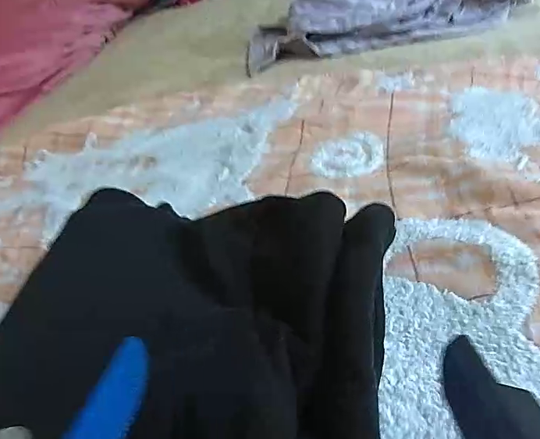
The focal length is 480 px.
How much distance separates the camera from pixel (x=205, y=320)? -> Close to 19.2 centimeters.
How much distance separates the camera from pixel (x=109, y=46)? -> Close to 126.8 centimeters.
How much distance separates the camera from pixel (x=264, y=422)? -> Close to 13.9 centimeters.
How much distance separates the camera from pixel (x=44, y=346)? -> Close to 19.9 centimeters.
How much distance separates the camera from pixel (x=71, y=165)? -> Close to 53.8 centimeters.
How much distance separates the camera from pixel (x=87, y=357)? -> Close to 18.7 centimeters.
the camera and pixel (x=186, y=312) more than 16 centimeters apart? -> yep
